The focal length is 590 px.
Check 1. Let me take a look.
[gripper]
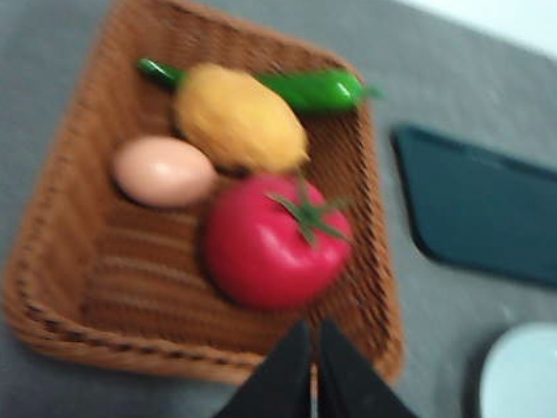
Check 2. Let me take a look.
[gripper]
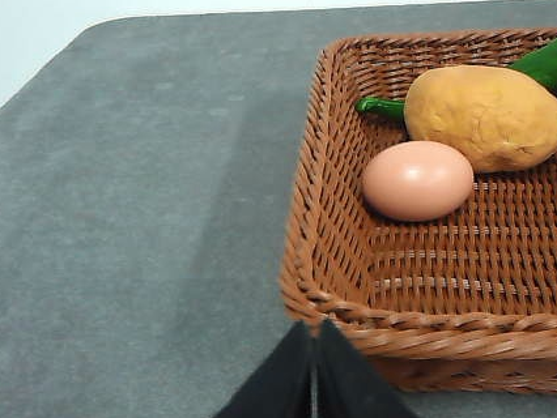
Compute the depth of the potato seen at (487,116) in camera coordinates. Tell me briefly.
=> Estimated at 32.5 centimetres.
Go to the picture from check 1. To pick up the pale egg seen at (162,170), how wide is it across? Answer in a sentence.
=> It measures about 4.3 centimetres.
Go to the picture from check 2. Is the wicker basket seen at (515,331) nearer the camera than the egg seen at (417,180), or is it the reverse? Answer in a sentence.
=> The closer one is the wicker basket.
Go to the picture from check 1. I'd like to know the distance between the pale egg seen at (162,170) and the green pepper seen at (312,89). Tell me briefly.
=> Just about 13.9 centimetres.
